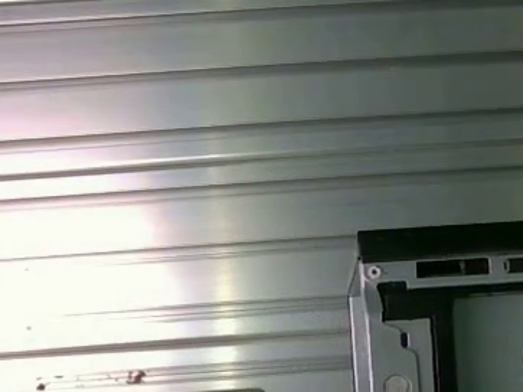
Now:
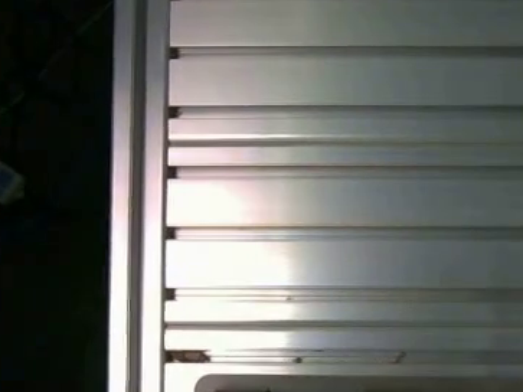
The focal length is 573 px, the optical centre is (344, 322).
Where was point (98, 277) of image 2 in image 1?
hidden
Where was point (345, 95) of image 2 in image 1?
[68, 128]
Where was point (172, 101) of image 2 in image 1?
out of view
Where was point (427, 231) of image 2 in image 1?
[153, 253]
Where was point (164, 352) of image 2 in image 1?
out of view
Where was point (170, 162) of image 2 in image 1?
out of view
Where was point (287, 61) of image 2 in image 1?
[11, 98]
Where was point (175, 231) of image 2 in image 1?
out of view
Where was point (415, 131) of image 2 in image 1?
[138, 158]
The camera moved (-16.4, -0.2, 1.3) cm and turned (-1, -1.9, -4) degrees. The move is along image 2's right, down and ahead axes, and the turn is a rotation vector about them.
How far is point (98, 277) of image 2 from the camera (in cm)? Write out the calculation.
Match in image 1: hidden, so can't triangulate
Depth ≈ 120.8 cm
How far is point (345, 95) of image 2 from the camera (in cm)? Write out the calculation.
Match in image 1: (68, 128)
Lens distortion: small
Corrected for the turn = (68, 128) rotated by (1, 1.9, 4) degrees = (104, 102)
Parallax in x = 104 - 345 = -241 px
Pixels from centre = 104 - 344 = -240 px
Depth = (focal length × move right - pixels from centre × move ahead) / parallax = (573 × (-16.4) - (-240) × 1.3) / (-241) = (-9397.2 - (-312)) / (-241) = -9085.2 / (-241) = 37.7 cm
